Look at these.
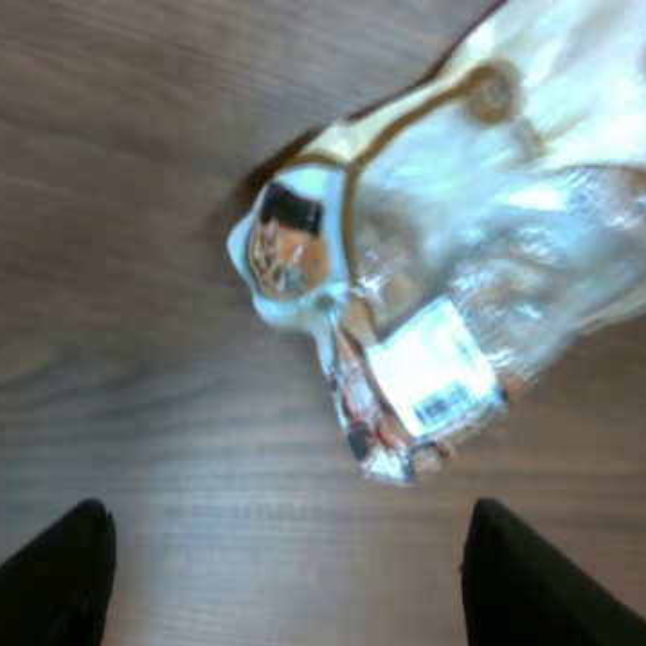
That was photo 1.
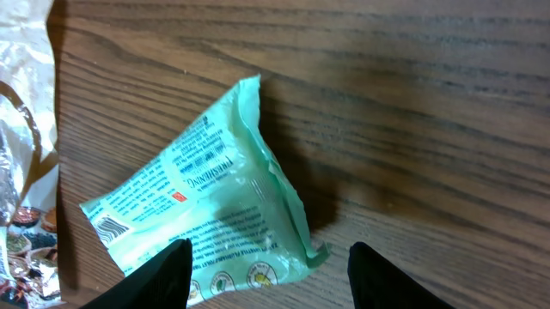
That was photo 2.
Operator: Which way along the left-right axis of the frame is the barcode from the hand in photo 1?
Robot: Right
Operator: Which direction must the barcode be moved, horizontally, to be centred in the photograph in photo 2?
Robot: Right
